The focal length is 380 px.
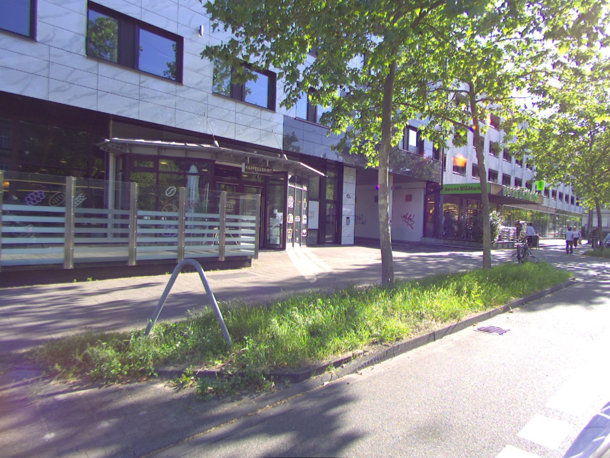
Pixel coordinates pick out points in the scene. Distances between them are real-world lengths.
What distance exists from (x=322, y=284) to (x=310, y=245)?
30.8 ft

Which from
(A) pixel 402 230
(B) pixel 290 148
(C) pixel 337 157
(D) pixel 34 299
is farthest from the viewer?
(A) pixel 402 230

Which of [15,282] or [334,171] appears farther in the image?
[334,171]

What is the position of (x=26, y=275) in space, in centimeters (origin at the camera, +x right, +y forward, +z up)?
(-541, 737, -87)

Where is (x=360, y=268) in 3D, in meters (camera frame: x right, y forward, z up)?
(1.66, 11.41, -1.13)

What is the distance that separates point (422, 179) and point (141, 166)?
19.9 meters

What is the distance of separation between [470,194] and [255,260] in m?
21.7

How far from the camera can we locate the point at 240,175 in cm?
1718

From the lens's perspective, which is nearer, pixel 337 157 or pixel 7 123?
pixel 7 123

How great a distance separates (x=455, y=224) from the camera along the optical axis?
2520 cm

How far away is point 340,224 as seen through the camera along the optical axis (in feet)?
68.4

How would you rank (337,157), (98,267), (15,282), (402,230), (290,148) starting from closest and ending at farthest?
(15,282), (98,267), (290,148), (337,157), (402,230)

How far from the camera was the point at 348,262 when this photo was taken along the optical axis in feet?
42.0

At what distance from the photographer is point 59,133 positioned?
1247 cm

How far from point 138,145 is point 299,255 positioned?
649cm

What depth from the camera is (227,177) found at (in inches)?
556

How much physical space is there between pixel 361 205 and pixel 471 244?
30.4 feet

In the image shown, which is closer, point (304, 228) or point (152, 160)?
point (152, 160)

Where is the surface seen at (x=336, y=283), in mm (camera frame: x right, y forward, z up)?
(722, 8754, -1204)

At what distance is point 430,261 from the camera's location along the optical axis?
14.1 meters

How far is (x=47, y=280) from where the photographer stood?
762 centimetres

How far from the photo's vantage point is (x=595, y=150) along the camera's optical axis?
21313 mm

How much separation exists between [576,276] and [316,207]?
11418 mm
